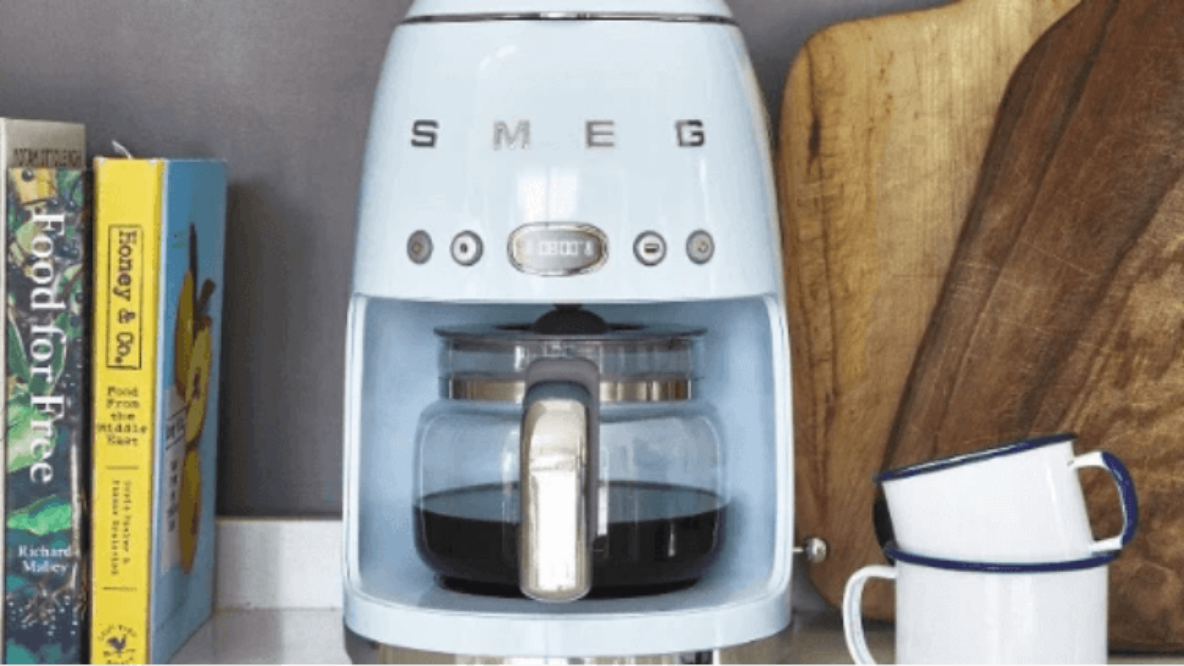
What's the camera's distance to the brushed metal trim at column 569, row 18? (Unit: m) 1.444 m
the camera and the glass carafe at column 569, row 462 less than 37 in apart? no
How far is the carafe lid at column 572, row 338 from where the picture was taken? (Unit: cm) 148.3 cm
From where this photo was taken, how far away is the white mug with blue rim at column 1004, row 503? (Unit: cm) 140.3 cm
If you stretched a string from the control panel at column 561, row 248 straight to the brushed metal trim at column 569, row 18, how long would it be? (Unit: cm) 11.8 cm
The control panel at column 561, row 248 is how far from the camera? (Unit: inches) 56.1 in
